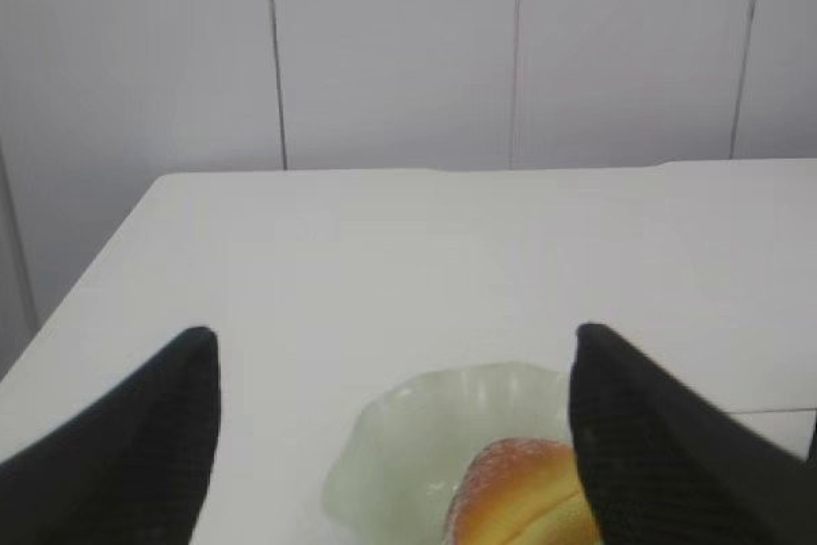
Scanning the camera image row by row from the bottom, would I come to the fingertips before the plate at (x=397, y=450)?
no

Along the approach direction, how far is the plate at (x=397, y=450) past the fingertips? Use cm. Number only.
21.6

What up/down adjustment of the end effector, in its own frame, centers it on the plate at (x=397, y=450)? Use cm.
down 21.1

